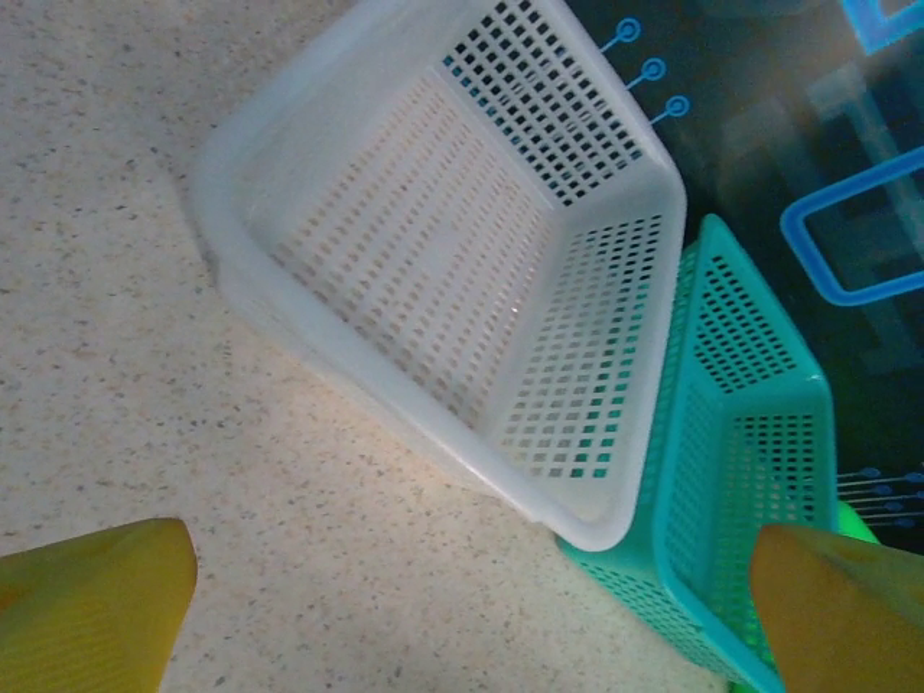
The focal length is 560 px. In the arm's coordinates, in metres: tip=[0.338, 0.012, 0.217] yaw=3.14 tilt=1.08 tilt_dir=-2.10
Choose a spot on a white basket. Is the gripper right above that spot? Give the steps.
White basket: at (435, 246)
Where the gripper would land: (137, 563)
Offset right in the picture ≈ 0.144 m
Offset up in the picture ≈ 0.211 m
Picture right, in the arm's axes = (cos(yaw), sin(yaw)) = (cos(3.14), sin(3.14)) = (-1.000, 0.002)
Picture up, in the arm's axes = (-sin(yaw), cos(yaw)) = (-0.002, -1.000)
Move = offset right * picture right + offset up * picture up = 0.144 * (-1.000, 0.002) + 0.211 * (-0.002, -1.000) = (-0.144, -0.211) m
New position = tip + move = (0.338, 0.012) + (-0.144, -0.211) = (0.194, -0.199) m
Length of the move = sqrt((-0.144)^2 + (-0.211)^2) = 0.255 m
Lined up (within 0.02 m)? 0.255 >= 0.02, so no
